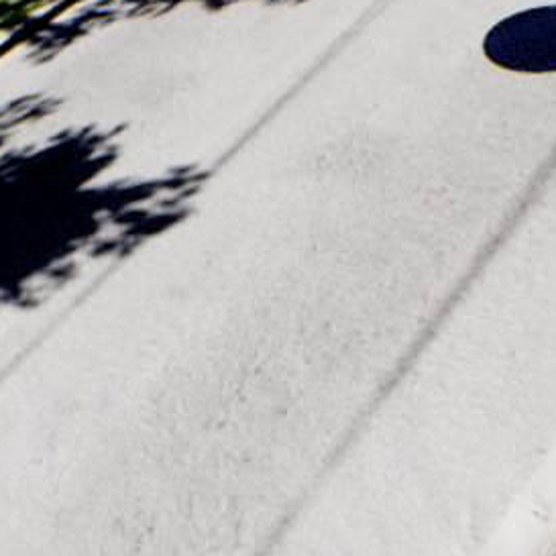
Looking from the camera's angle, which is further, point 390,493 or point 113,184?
point 113,184

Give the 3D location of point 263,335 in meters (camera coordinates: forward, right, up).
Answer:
(4.83, -0.11, -0.45)

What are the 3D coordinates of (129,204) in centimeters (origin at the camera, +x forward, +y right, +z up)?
(629, -142, 65)

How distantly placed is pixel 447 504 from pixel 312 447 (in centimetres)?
90

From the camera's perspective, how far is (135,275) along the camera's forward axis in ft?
18.3

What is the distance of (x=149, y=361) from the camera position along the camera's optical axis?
193 inches

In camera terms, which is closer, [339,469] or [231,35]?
[339,469]

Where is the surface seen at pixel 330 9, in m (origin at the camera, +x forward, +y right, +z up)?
(7.90, 0.57, 2.92)

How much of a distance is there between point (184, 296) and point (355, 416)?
6.01 ft

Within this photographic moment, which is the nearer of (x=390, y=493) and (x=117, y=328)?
(x=390, y=493)

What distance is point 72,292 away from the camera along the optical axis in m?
5.62

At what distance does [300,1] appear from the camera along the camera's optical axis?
26.9ft

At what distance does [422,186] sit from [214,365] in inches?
90.4

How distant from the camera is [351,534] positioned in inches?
144

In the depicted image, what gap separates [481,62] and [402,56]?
0.79 metres

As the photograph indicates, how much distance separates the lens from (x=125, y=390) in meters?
4.74

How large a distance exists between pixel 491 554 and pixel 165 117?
5449mm

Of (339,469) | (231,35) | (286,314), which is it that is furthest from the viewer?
(231,35)

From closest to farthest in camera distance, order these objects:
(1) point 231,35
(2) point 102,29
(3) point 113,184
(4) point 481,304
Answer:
(4) point 481,304 → (3) point 113,184 → (1) point 231,35 → (2) point 102,29

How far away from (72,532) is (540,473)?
2933mm

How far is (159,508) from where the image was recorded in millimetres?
4012

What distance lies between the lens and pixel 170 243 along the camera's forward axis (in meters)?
5.78

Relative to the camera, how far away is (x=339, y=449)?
4.06m
